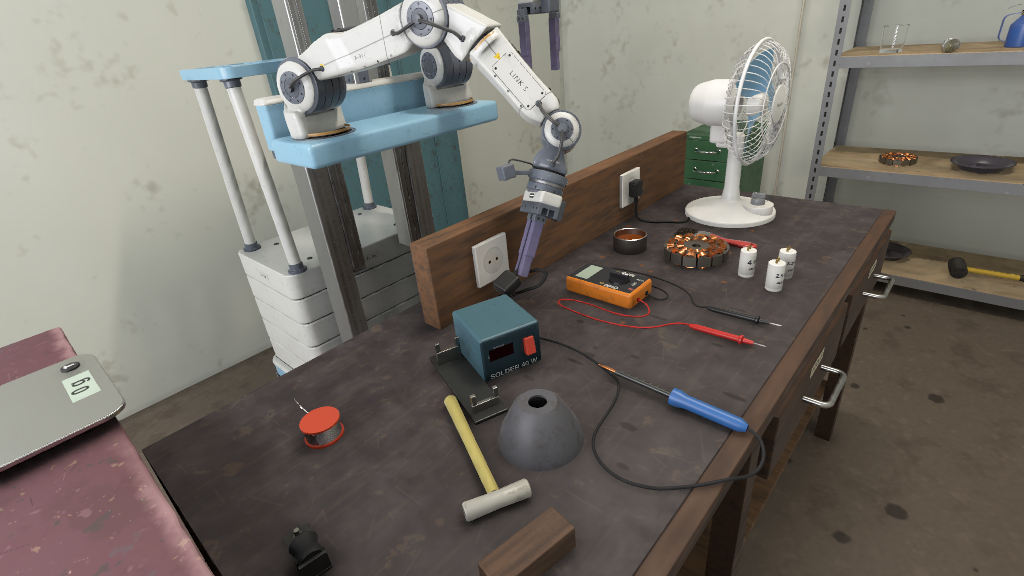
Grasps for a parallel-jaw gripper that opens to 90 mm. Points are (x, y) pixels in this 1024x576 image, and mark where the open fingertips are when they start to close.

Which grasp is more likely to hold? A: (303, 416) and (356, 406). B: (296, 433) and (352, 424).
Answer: B

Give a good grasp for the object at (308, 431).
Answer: [[296, 442], [349, 421]]

